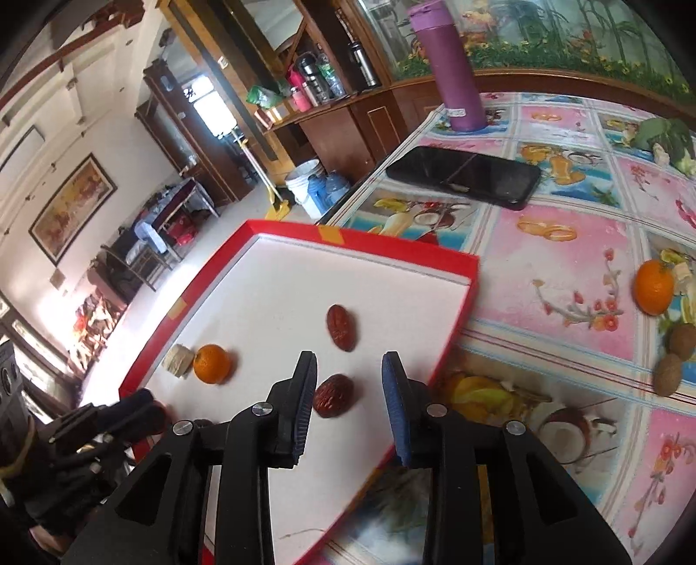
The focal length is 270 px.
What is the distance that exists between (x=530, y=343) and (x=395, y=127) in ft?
4.686

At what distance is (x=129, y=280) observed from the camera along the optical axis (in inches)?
122.18

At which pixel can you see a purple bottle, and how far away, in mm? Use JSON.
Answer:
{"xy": [457, 74], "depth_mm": 261}

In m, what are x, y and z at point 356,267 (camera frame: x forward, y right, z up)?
(0.213, 0.009, 0.018)

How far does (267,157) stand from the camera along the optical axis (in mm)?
1990

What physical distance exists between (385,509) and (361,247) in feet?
0.594

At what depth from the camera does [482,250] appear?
183mm

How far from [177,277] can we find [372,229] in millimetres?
3068

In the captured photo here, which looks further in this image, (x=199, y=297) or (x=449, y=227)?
(x=199, y=297)

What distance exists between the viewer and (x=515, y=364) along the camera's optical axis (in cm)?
12.3

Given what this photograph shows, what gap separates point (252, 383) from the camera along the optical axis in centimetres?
17.9

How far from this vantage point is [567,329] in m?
0.117

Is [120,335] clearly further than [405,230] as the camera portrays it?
Yes

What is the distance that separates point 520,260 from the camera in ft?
0.527

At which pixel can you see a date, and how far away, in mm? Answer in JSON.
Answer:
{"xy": [333, 395], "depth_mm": 141}

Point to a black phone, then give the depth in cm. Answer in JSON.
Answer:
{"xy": [465, 176], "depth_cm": 22.9}

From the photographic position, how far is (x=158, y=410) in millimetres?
136

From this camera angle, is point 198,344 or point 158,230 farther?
point 158,230

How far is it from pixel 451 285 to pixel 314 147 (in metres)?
1.656

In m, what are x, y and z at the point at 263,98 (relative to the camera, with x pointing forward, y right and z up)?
(1.394, -0.551, 1.289)
